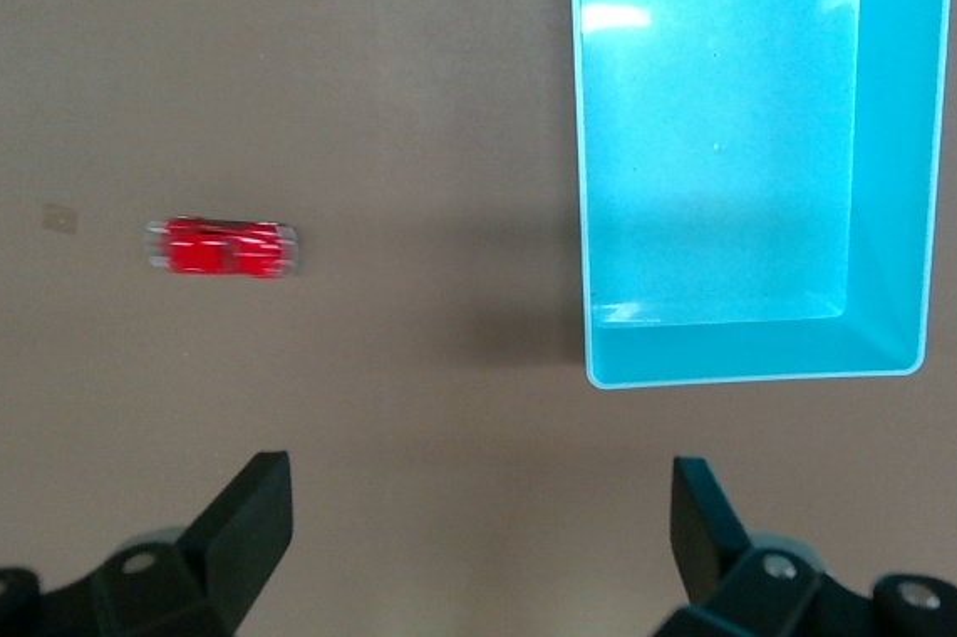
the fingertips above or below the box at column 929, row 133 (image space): Below
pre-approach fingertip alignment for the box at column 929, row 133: Right by 11.1 in, up by 3.8 in
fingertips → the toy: 17.3 in
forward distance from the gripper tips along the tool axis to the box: 11.0 in
